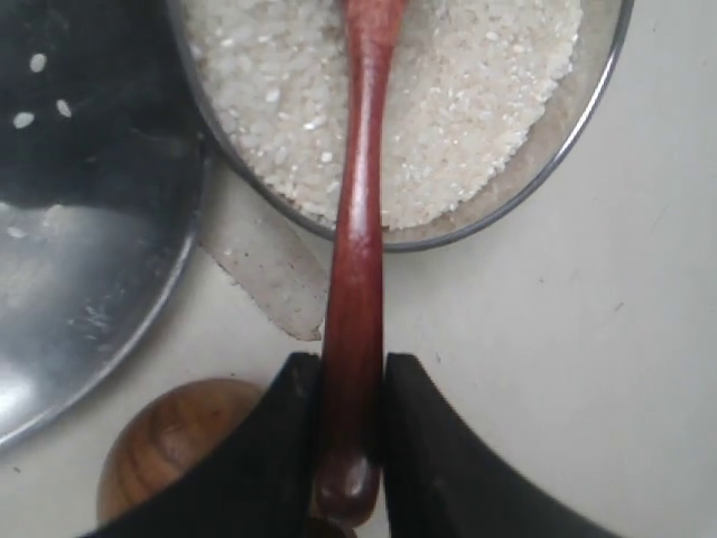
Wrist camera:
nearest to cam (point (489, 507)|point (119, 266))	point (489, 507)
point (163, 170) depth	0.173 m
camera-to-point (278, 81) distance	0.132 m
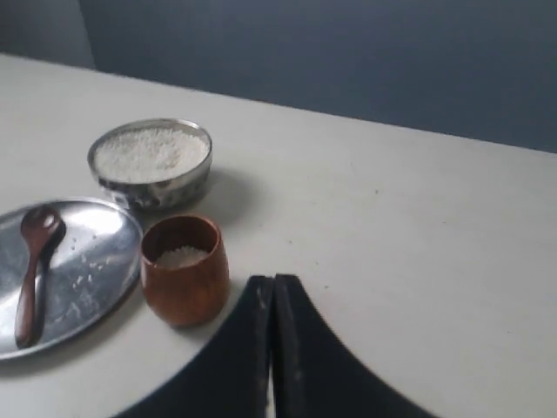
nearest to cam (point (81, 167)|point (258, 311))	point (258, 311)
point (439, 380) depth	0.345 m
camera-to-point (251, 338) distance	0.083 m
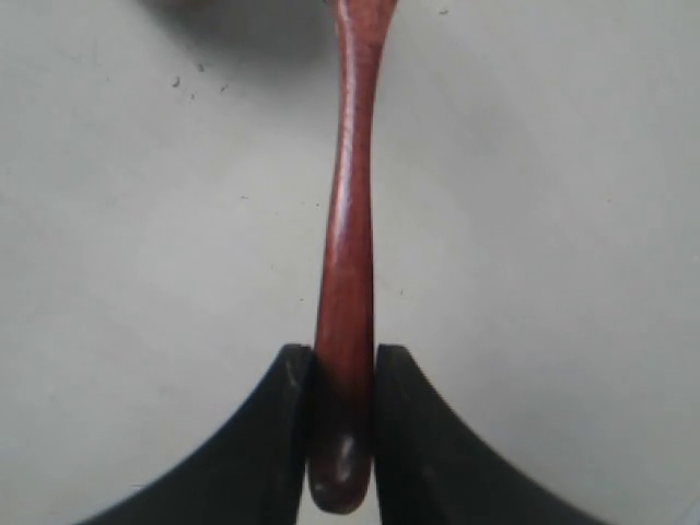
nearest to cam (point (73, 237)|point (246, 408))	point (246, 408)
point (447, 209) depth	0.301 m
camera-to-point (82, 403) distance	0.269 m
